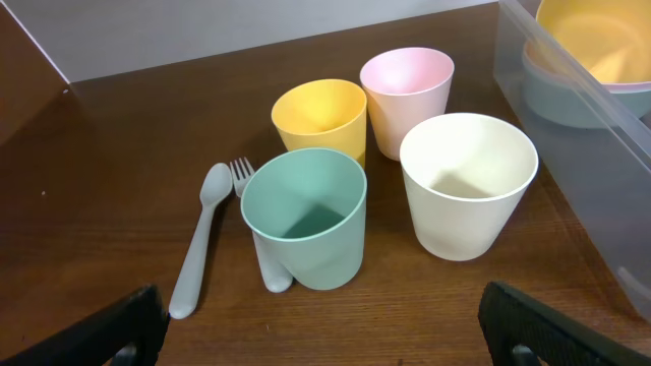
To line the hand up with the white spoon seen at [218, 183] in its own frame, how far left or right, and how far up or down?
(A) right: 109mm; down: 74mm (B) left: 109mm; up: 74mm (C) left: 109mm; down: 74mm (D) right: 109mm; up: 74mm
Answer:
(C) left: 109mm; down: 74mm
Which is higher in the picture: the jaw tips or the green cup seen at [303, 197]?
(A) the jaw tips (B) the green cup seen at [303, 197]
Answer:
(B) the green cup seen at [303, 197]
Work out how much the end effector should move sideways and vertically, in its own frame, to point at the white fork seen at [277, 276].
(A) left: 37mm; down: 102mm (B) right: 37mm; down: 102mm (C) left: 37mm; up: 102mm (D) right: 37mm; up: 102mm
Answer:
(A) left: 37mm; down: 102mm
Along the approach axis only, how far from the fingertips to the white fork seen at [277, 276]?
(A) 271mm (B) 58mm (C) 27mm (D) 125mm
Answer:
(D) 125mm
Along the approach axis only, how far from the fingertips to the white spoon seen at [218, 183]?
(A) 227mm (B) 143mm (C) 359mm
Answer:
(A) 227mm
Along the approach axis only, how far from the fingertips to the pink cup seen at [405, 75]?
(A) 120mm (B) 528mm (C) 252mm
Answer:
(C) 252mm
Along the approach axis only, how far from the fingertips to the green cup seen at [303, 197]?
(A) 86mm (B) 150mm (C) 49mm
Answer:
(B) 150mm
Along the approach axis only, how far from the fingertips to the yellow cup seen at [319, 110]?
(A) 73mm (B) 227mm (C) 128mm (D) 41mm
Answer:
(B) 227mm
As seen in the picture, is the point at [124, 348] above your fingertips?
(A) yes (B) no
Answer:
(B) no
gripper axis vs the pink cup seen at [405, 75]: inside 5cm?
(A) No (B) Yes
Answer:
(A) No
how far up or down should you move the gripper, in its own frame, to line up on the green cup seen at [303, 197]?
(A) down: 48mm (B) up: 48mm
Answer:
(A) down: 48mm
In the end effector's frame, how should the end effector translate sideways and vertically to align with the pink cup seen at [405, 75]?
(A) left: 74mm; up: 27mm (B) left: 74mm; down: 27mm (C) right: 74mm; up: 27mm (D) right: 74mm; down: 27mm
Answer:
(C) right: 74mm; up: 27mm
